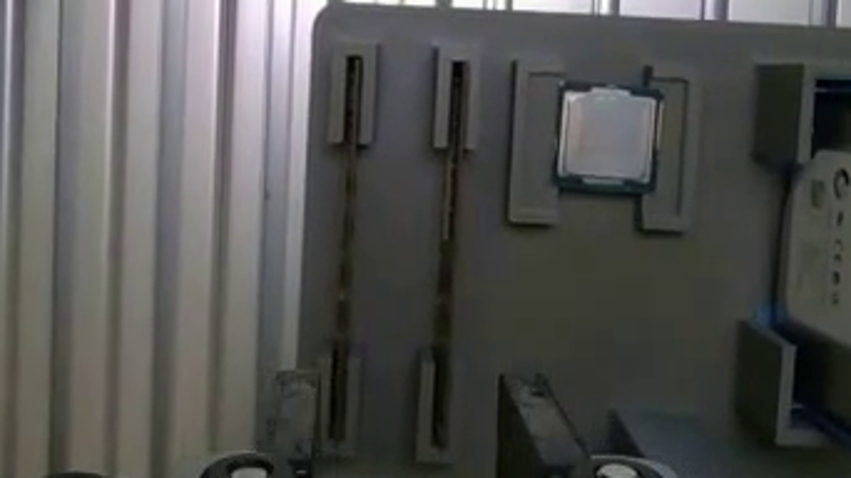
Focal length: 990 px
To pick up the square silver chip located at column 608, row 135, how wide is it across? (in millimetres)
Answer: about 36 mm
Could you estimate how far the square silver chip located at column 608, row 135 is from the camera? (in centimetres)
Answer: about 34.1 cm
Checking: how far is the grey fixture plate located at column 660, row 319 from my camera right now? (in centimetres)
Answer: about 35.3 cm
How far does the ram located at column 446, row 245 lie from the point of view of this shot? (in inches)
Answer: about 13.9 in
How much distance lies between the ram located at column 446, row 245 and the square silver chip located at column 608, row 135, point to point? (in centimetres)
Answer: about 6.8 cm
